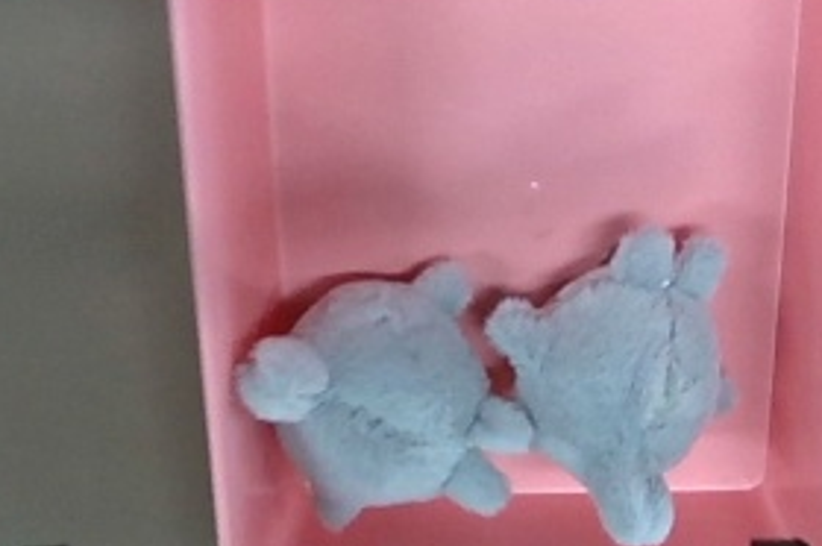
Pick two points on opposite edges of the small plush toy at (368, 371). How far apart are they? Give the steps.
Physical size ≈ 9.0 cm
Opposite edges: (335, 290), (421, 499)
Size in the image = √((421 − 335)² + (499 − 290)²) = 226 px
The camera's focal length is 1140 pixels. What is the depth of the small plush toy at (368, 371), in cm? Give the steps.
Depth = focal length × physical size / size in the image = 1140 × 9.0 / 226 = 45.4 cm
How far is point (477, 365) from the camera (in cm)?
46.3
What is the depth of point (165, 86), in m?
0.47
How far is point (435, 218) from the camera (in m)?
0.49
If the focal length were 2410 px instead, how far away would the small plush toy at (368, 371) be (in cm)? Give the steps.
Depth = focal length × physical size / size in the image = 2410 × 9.0 / 226 = 96.0 cm
